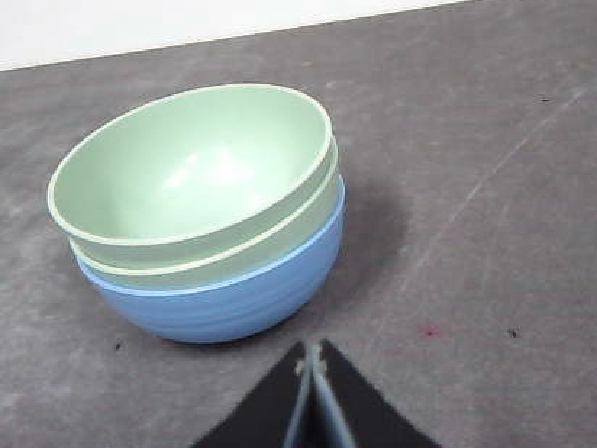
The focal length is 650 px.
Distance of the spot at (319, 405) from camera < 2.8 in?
no
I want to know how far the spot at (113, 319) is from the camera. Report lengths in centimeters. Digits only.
36.0
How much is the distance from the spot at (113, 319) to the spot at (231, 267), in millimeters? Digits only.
118
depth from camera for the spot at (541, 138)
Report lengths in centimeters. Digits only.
43.6
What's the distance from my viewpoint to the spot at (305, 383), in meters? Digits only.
0.109
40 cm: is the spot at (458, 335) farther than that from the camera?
no
